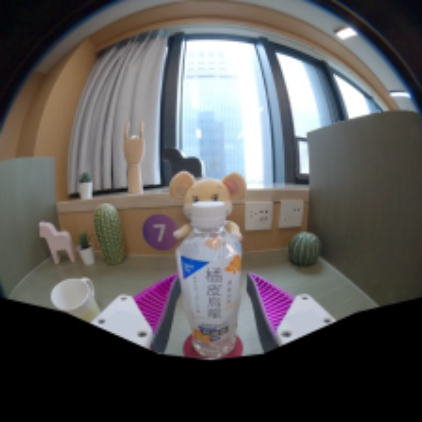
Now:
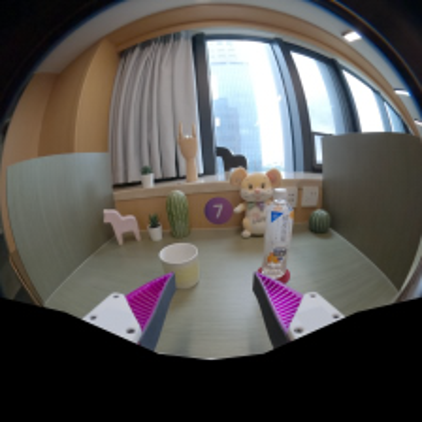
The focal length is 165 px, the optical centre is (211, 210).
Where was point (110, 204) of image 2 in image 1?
[52, 216]
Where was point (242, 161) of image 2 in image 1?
[195, 164]
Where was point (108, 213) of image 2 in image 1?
[43, 227]
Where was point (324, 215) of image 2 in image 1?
[312, 240]
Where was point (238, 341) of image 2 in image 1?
out of view
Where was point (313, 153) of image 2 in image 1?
[297, 161]
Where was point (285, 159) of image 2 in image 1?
[264, 170]
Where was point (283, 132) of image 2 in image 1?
[261, 138]
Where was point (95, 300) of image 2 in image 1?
out of view
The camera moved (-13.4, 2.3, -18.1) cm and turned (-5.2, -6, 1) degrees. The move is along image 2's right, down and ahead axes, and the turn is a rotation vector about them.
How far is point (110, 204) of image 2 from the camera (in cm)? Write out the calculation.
Match in image 1: (52, 216)
Lens distortion: too large to triangulate
Estimated depth ≈ 67.3 cm
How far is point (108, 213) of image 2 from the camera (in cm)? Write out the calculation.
Match in image 1: (43, 227)
Lens distortion: too large to triangulate
Estimated depth ≈ 55.7 cm
